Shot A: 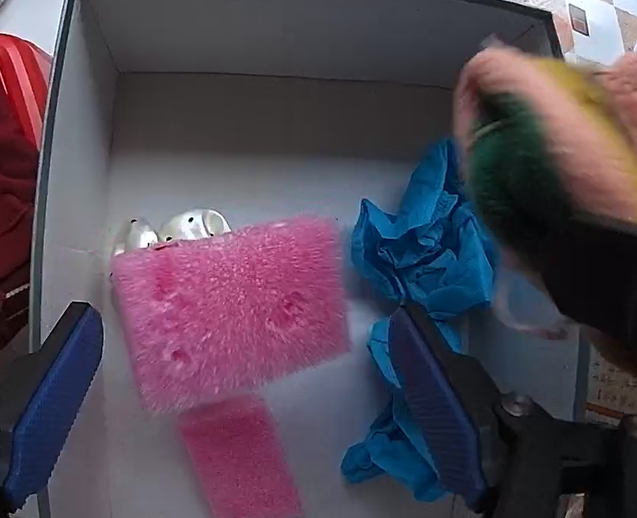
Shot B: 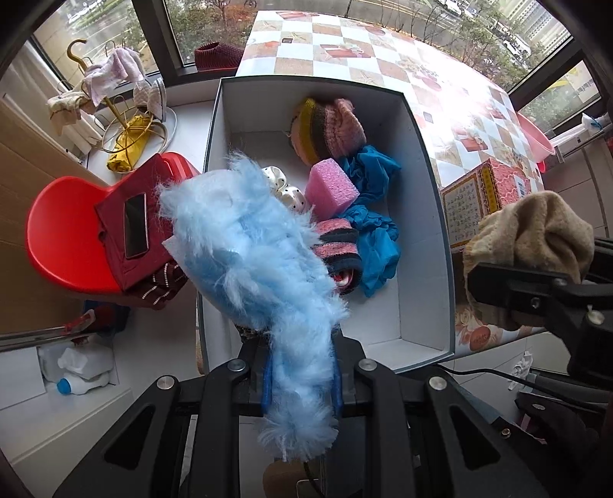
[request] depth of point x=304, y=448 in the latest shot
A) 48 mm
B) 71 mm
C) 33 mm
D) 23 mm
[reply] B) 71 mm
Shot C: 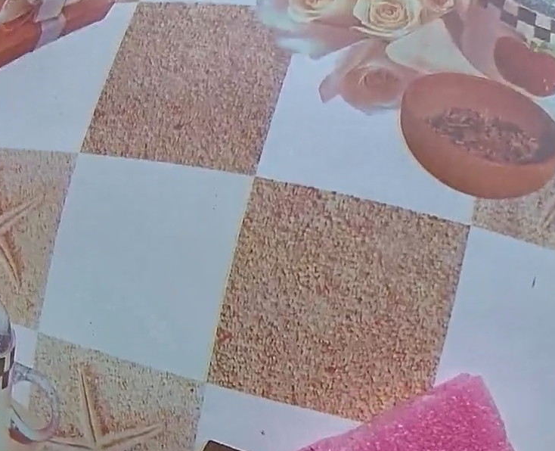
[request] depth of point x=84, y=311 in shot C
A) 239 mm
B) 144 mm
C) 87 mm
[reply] B) 144 mm
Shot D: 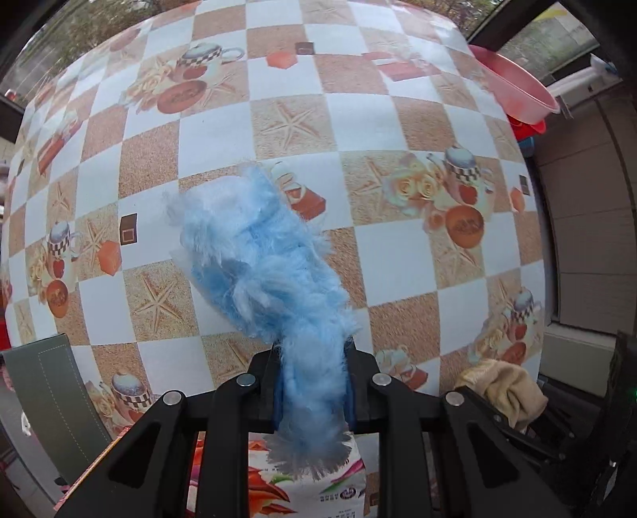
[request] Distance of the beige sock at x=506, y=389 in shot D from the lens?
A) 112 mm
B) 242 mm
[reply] A) 112 mm
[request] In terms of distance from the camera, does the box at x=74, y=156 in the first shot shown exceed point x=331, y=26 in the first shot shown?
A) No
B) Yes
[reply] A) No
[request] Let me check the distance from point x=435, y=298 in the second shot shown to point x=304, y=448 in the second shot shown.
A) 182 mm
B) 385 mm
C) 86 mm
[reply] A) 182 mm
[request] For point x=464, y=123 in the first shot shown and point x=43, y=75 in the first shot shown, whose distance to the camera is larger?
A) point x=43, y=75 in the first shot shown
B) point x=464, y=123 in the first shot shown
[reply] A) point x=43, y=75 in the first shot shown
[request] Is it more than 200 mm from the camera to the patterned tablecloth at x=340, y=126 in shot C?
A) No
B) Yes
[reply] A) No
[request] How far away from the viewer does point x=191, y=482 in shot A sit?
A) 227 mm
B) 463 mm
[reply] A) 227 mm
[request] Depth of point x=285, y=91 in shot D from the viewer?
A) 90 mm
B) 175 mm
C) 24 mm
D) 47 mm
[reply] B) 175 mm
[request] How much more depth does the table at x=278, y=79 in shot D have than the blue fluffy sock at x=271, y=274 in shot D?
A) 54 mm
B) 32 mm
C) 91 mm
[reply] C) 91 mm
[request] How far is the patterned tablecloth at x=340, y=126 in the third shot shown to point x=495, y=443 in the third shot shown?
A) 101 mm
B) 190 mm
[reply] A) 101 mm
